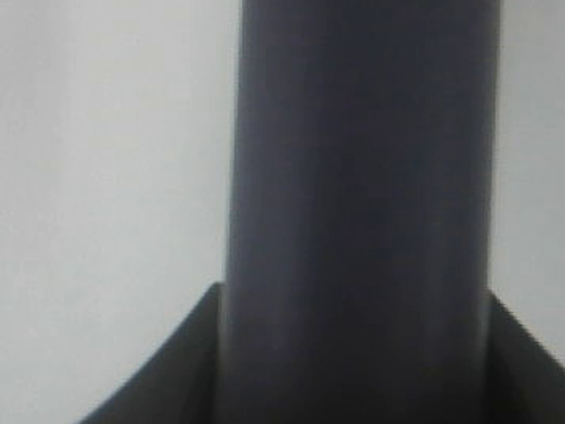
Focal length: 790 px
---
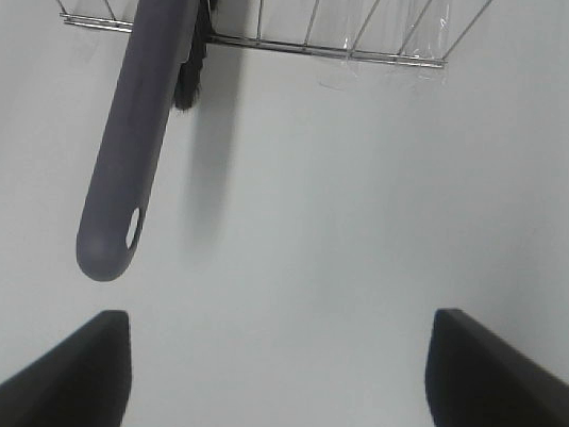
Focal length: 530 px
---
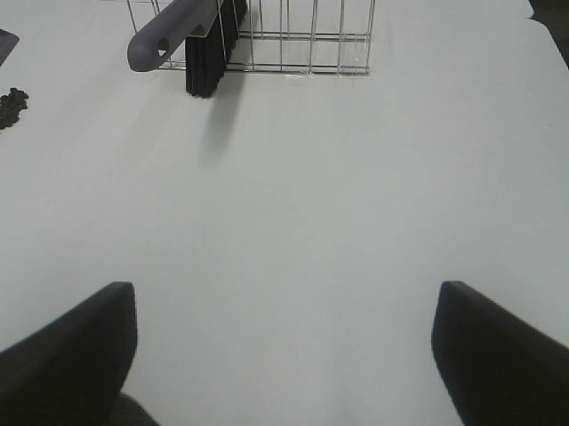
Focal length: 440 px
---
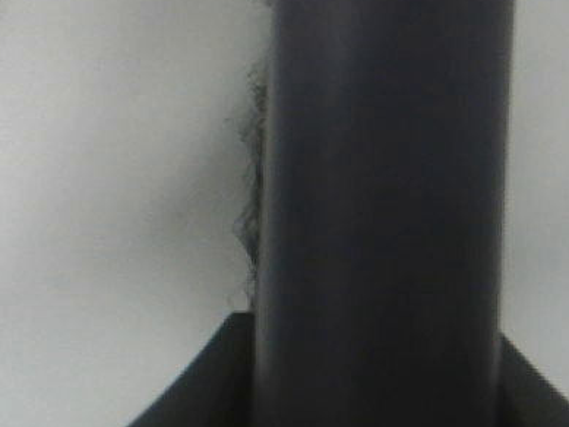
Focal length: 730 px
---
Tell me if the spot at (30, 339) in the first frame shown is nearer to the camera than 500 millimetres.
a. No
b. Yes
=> b
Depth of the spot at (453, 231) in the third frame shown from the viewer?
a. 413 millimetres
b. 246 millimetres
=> a
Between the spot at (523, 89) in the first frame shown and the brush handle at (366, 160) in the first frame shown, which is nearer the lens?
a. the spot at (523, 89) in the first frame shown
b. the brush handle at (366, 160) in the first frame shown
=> b
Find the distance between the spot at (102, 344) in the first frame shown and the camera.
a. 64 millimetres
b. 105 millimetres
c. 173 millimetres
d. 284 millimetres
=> d
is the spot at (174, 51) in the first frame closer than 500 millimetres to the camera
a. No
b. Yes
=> b
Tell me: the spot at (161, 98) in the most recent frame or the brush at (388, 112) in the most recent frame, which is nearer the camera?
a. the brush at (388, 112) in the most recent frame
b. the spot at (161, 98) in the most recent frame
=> a
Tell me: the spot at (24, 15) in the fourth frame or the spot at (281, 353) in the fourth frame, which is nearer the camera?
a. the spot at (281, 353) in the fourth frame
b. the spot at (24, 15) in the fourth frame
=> a
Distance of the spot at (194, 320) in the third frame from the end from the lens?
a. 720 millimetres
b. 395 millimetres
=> b
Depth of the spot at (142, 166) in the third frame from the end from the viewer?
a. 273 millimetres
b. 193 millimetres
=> a
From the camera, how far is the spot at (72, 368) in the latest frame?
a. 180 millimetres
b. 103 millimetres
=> a
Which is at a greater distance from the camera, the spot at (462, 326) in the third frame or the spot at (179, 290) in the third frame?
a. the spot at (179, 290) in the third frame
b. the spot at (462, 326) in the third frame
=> a
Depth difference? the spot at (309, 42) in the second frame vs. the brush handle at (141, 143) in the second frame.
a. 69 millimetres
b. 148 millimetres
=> b
